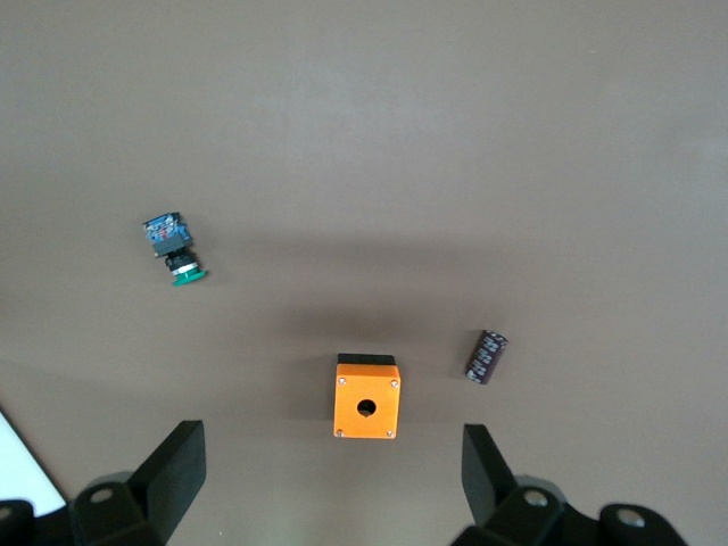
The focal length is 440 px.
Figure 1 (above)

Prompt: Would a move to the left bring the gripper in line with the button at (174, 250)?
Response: yes

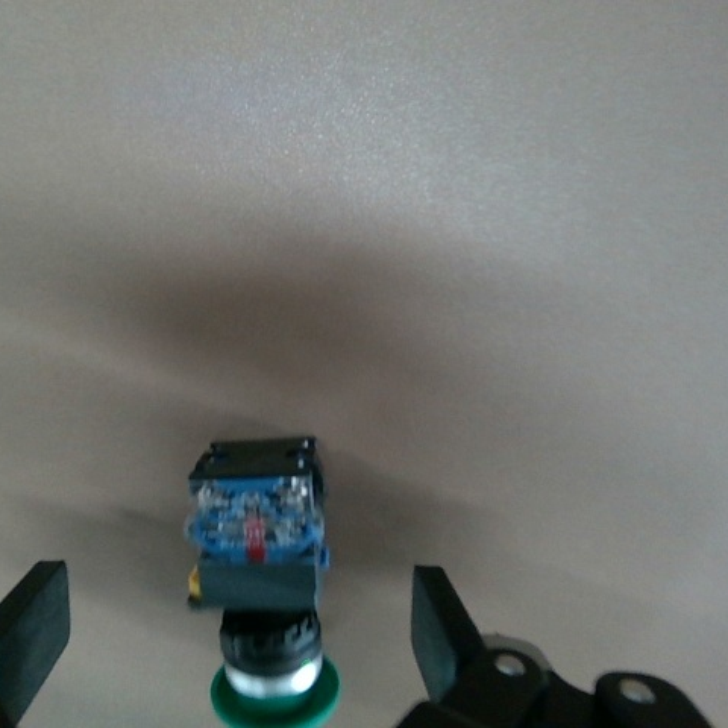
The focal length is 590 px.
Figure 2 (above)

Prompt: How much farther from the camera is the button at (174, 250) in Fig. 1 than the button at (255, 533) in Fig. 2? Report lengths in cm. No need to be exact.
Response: 33

